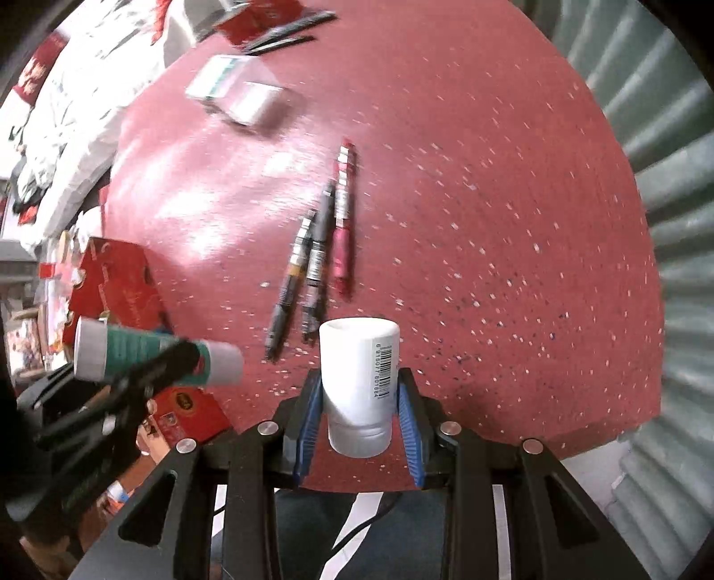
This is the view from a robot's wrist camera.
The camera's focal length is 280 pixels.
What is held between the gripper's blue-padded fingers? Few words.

A white bottle with a barcode

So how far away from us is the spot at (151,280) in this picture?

I'd say 314 mm.

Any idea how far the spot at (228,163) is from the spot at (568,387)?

I'd say 458 mm.

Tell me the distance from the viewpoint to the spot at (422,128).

It's roughly 229 mm from the lens.

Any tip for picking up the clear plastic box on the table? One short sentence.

Grip it gently by its sides so the thin plastic doesn't crack.

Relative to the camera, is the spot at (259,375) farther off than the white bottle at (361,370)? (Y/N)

Y

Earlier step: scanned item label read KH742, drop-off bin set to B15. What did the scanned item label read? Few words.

KH742

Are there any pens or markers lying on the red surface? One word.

Yes

